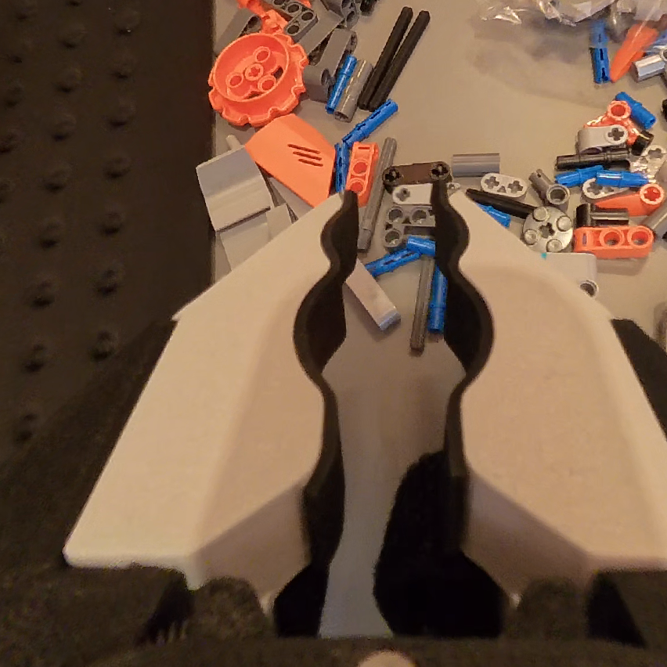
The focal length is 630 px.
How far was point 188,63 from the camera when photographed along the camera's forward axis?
23.4 cm

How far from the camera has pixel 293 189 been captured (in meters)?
0.211

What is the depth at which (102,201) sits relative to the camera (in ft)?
0.721

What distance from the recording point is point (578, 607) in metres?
0.060

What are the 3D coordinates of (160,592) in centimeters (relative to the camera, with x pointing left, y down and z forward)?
(1.6, 2.3, 6.6)

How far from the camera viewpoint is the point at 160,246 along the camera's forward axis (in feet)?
0.697

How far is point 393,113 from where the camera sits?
0.223 m

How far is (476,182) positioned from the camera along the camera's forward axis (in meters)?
0.208

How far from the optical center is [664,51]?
0.195 meters

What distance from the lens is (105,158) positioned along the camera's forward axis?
0.735 feet
